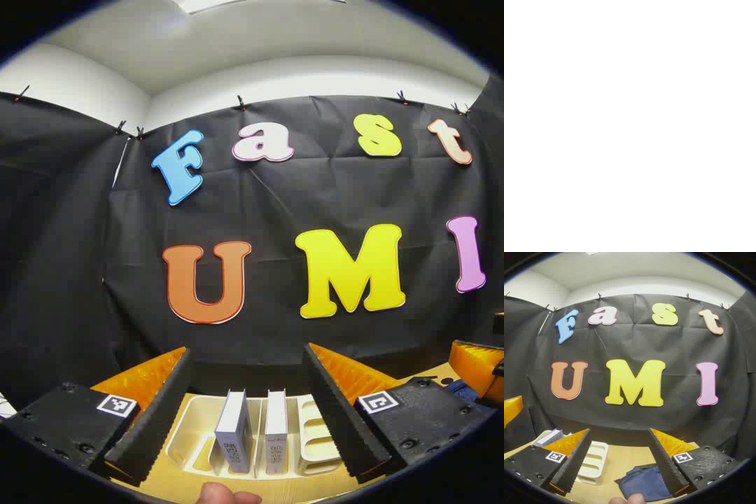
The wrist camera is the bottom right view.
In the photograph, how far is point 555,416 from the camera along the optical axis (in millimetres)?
708

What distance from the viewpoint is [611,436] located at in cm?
66.0

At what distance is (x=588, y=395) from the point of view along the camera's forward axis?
70.3cm

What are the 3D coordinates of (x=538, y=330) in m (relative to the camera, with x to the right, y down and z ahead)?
(-0.971, -0.599, 0.804)

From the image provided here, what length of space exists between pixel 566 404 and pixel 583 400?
0.152m

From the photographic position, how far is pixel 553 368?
0.758 m

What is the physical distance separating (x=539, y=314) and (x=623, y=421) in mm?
1494

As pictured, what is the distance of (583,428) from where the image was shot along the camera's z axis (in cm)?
67.6

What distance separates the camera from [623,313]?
0.753 metres

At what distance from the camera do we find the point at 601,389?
2.295 ft

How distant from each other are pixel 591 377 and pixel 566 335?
49.4 cm

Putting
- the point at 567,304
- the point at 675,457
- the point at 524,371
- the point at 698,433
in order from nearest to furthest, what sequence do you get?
1. the point at 675,457
2. the point at 698,433
3. the point at 524,371
4. the point at 567,304

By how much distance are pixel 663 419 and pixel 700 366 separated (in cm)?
44.0

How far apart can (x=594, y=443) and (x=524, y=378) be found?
0.934m

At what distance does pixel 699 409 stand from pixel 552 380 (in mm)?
1088

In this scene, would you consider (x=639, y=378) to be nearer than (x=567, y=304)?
Yes

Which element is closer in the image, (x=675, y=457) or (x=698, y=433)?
(x=675, y=457)

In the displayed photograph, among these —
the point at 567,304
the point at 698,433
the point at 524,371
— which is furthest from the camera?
the point at 567,304

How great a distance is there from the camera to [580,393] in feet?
2.328

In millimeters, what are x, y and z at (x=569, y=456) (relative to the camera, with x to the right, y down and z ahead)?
(-49, 75, 62)

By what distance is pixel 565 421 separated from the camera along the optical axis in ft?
2.277

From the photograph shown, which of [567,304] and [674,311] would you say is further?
[567,304]

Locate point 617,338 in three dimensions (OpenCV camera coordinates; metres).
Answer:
(-0.078, -0.307, 0.723)
